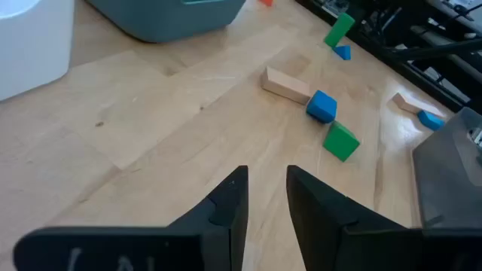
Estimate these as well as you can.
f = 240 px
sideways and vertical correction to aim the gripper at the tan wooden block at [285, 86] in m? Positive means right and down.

(+0.039, -0.015)

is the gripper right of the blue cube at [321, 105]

no

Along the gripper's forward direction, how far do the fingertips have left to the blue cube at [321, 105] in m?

0.183

